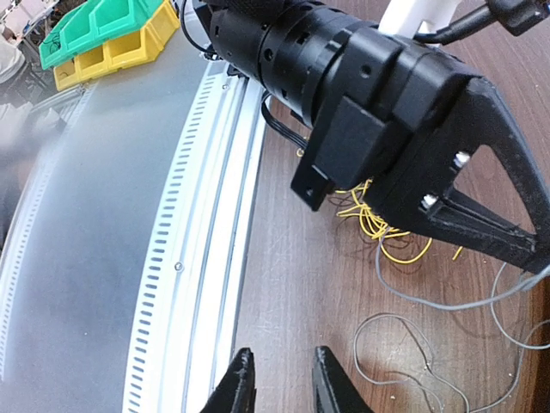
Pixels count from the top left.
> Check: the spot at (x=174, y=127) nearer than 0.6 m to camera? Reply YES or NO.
YES
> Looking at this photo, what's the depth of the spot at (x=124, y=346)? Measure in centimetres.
28 cm
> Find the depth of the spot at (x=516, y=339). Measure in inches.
8 in
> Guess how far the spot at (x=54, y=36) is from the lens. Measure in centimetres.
51 cm
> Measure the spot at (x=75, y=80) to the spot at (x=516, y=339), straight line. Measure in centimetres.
94 cm
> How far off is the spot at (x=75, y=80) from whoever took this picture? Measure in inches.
22 in
